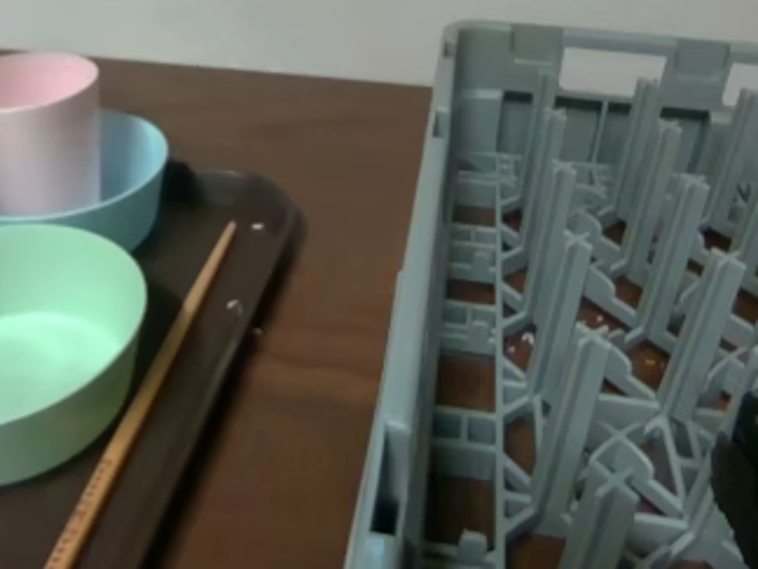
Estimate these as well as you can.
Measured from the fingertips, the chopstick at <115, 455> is 8.6 in away.
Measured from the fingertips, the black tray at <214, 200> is 14.2 in away.
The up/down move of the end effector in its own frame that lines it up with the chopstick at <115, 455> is 5.5 in down.
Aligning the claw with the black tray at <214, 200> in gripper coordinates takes 3.0 in left and 4.8 in down.
